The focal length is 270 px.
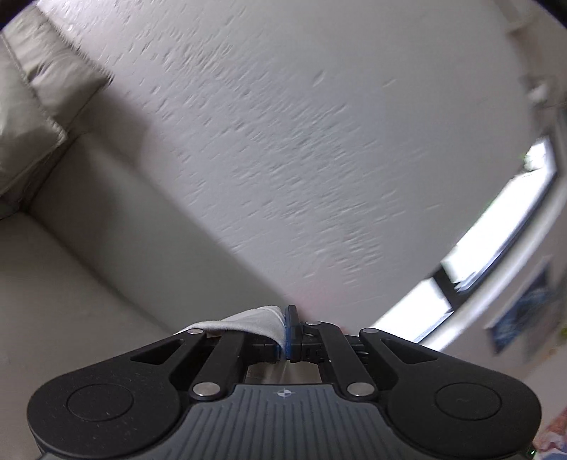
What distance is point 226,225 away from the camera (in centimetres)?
82.9

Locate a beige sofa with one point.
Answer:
(71,230)

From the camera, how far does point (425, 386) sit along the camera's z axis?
58 millimetres

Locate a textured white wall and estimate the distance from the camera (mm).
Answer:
(283, 141), 750 mm

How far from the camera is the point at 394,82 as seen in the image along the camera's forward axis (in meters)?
0.701

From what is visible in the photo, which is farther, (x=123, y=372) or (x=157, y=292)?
(x=157, y=292)

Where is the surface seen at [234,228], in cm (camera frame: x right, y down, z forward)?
(-18.0, -8.1, 83.7)

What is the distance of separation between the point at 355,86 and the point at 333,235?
1.657 feet

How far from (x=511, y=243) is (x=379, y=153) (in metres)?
1.102

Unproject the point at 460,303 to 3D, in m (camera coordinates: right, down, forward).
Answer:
(0.979, 0.290, 1.303)

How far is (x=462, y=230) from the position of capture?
971 mm

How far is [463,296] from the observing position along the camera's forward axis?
4.212ft

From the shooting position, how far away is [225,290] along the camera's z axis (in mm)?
772

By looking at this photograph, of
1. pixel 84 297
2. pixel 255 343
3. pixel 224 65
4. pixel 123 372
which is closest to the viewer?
pixel 123 372

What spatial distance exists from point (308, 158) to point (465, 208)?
0.698 meters

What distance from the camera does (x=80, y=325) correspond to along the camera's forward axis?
45.0 centimetres

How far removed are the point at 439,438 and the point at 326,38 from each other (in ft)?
3.018

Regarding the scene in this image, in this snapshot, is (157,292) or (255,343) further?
(157,292)

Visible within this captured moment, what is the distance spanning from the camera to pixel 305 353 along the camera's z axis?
9.8 centimetres
